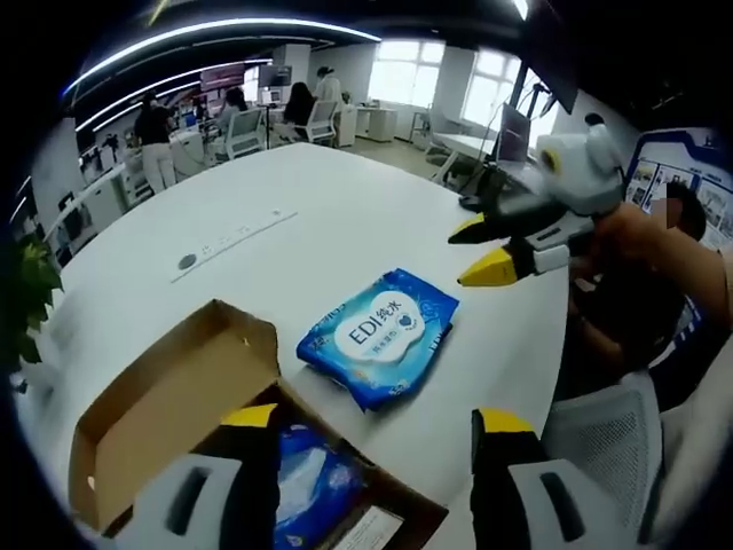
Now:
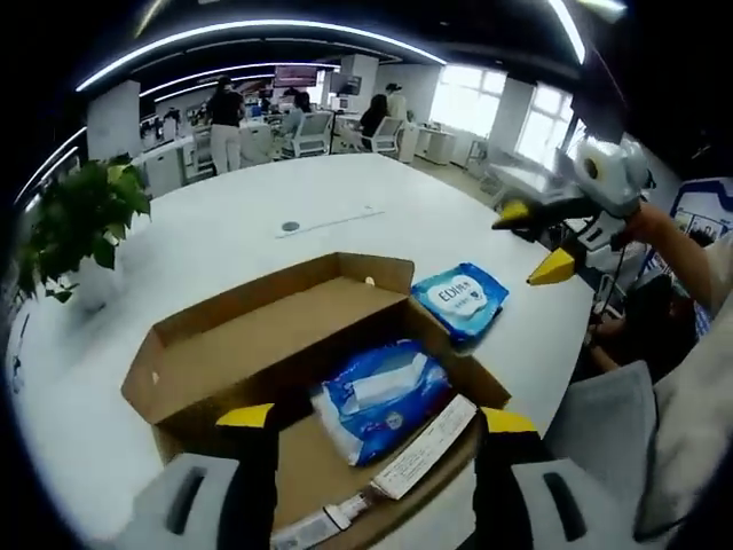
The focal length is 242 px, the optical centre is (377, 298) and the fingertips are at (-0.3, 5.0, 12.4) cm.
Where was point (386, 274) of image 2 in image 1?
[256, 339]
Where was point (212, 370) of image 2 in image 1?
[130, 472]
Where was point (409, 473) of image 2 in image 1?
out of view
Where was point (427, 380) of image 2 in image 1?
[329, 487]
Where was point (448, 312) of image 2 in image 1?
[364, 361]
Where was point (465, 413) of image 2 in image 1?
[385, 527]
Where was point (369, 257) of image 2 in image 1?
[239, 311]
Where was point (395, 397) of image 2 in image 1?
[286, 519]
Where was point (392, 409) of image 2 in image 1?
[286, 532]
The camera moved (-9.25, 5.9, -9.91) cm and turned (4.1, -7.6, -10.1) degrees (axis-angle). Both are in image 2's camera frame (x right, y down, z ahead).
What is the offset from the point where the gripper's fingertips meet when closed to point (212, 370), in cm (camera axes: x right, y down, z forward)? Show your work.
In image 1: (130, 472)
Lens distortion: too large to triangulate
Depth by eye ~ 17.9 cm
Right of the camera ~ -15.4 cm
Down from the camera ~ 6.7 cm
Offset = (right, down, depth) - fingertips = (-15.4, 6.7, 17.9) - (-0.3, 5.0, 12.4) = (-15.1, 1.7, 5.5) cm
Between the fingers? no
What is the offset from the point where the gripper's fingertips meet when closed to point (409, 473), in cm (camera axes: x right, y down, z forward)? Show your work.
In image 1: out of view, so can't triangulate
Depth by eye ~ 15.5 cm
Right of the camera ~ 2.5 cm
Down from the camera ~ 14.0 cm
Offset = (right, down, depth) - fingertips = (2.5, 14.0, 15.5) - (-0.3, 5.0, 12.4) = (2.8, 9.0, 3.1) cm
Between the fingers? no
